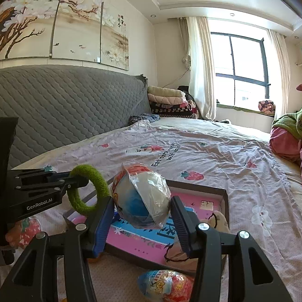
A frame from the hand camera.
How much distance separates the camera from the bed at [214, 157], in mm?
564mm

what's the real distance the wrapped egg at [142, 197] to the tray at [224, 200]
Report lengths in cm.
27.1cm

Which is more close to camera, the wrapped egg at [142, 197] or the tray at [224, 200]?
the wrapped egg

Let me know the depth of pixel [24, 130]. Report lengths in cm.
51.7cm

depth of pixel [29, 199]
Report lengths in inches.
3.8in

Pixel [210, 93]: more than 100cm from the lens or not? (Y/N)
Y

